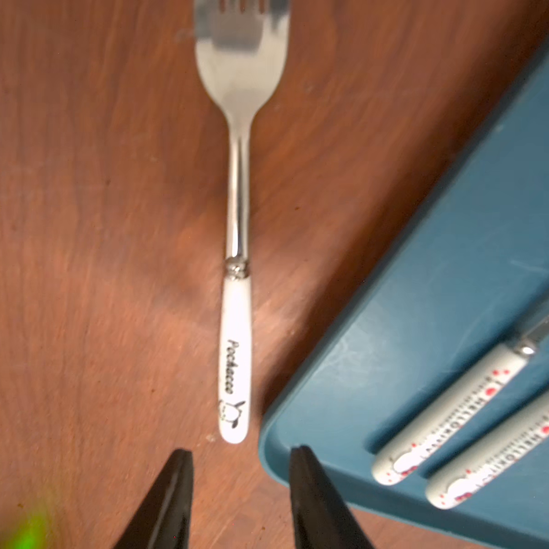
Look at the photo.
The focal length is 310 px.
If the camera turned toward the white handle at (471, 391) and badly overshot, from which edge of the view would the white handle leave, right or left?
left
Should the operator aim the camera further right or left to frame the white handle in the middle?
right
